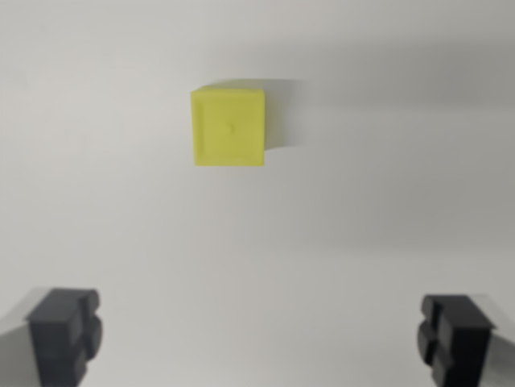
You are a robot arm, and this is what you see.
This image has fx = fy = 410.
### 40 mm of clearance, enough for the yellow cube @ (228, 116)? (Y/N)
N

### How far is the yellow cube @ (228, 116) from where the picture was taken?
Around 301 mm

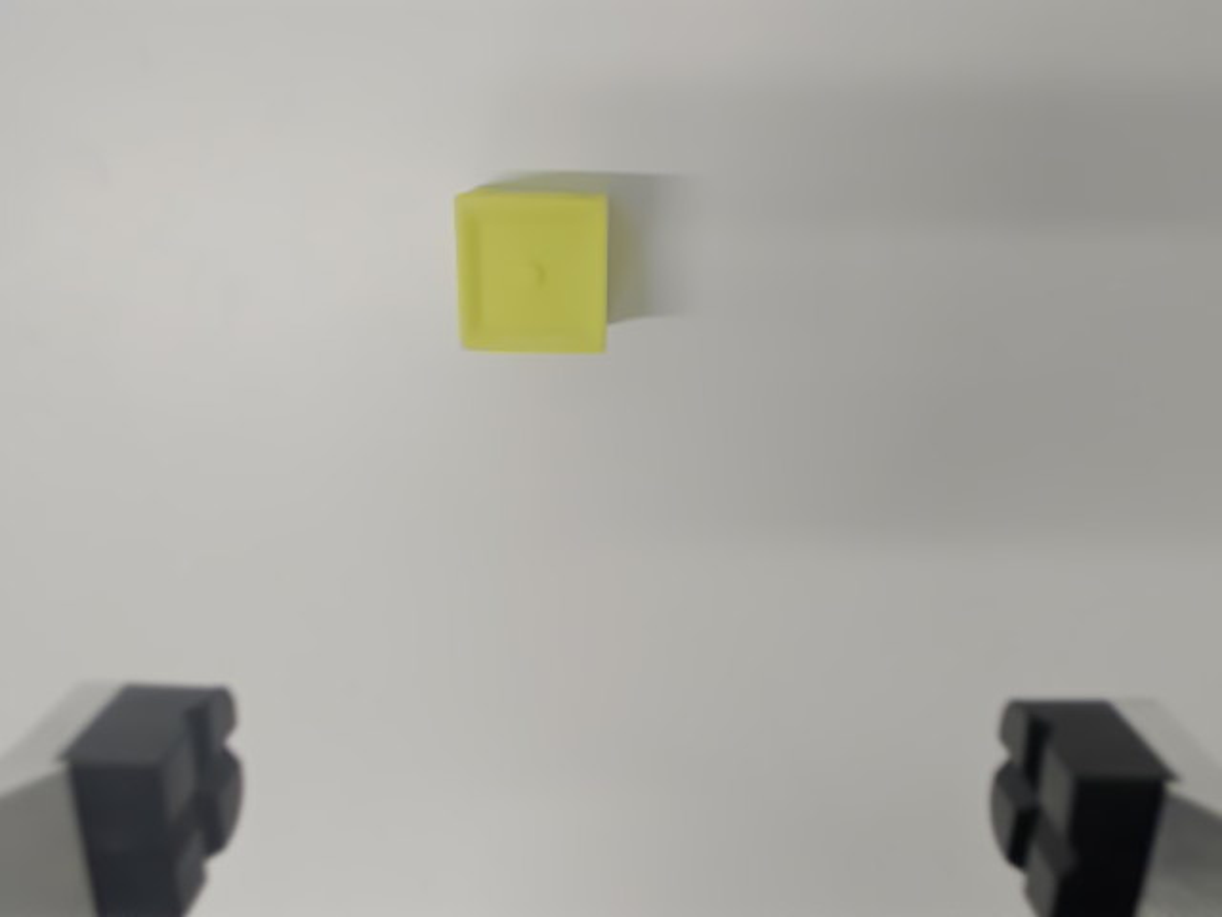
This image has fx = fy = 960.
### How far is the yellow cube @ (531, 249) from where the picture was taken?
Around 346 mm

